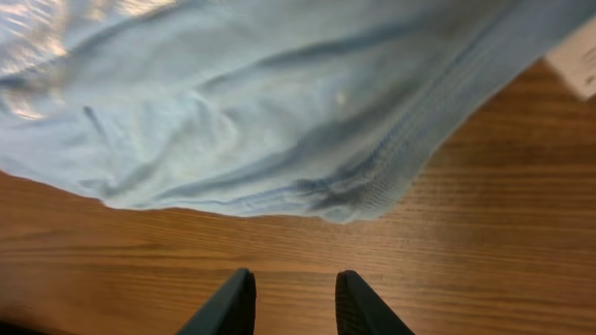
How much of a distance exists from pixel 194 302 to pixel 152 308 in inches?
2.29

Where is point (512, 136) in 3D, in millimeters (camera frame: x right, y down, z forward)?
(86, -12, 134)

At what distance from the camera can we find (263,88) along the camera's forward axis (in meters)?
0.153

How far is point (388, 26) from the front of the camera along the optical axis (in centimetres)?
12.4

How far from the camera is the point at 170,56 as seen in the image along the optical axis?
0.516 ft

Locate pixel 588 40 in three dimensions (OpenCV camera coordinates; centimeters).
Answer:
(9.6, -4.2, 11.0)

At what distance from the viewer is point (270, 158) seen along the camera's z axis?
0.173 metres

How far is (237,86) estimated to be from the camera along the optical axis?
0.512 ft

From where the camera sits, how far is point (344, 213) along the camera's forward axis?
0.180m

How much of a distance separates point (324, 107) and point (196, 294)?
7.88 inches

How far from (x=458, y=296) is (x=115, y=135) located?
0.719 feet

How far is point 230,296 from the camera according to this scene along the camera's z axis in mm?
74

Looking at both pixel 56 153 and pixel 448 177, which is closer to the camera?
pixel 448 177

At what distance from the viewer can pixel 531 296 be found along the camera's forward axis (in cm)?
17.6

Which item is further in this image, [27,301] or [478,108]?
[27,301]

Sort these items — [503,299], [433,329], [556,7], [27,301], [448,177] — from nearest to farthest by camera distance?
[556,7]
[448,177]
[503,299]
[433,329]
[27,301]

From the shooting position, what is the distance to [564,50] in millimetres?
114

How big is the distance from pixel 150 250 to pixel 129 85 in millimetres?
136

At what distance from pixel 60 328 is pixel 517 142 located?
514mm

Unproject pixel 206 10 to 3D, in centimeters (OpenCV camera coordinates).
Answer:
(-3.9, -6.6, 14.0)

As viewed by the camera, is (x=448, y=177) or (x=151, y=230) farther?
(x=151, y=230)

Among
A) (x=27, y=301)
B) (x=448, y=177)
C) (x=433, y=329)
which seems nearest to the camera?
(x=448, y=177)

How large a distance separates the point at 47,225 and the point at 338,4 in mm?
297
